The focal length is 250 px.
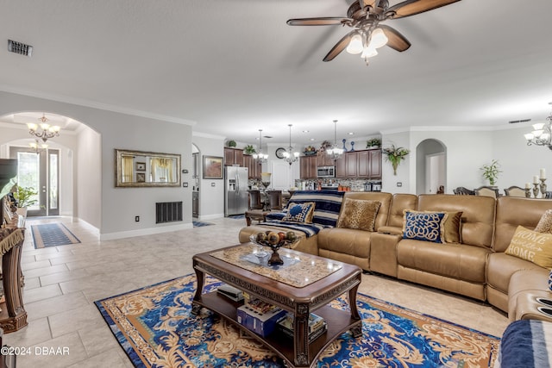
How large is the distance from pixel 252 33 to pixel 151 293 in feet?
9.20

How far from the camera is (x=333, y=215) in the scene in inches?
149

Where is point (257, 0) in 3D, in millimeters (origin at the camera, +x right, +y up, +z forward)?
(-150, 1486, 2031)

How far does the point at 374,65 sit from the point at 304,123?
311cm

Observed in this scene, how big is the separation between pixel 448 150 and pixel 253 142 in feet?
19.6

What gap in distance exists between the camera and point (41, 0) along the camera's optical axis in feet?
6.66

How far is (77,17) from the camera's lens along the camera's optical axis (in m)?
2.24

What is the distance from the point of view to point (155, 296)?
2488 mm

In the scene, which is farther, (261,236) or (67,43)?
(67,43)

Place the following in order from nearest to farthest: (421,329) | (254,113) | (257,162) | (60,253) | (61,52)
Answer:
(421,329), (61,52), (60,253), (254,113), (257,162)

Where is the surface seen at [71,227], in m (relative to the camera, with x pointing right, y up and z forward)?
(-5.10, -1.10, 6.25)

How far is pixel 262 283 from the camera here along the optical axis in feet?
5.32

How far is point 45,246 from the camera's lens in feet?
14.5

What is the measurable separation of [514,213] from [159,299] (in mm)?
3639

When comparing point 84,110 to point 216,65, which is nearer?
point 216,65

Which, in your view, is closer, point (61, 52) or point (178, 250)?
point (61, 52)

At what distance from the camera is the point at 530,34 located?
251 centimetres

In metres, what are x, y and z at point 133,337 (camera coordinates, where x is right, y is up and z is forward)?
(-1.05, -1.13, 1.84)

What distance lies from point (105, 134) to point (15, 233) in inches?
138

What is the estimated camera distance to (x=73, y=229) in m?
6.04

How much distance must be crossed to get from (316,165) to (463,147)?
4258 millimetres

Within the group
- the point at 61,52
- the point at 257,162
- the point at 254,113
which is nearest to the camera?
the point at 61,52

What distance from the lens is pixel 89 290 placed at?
2664 millimetres
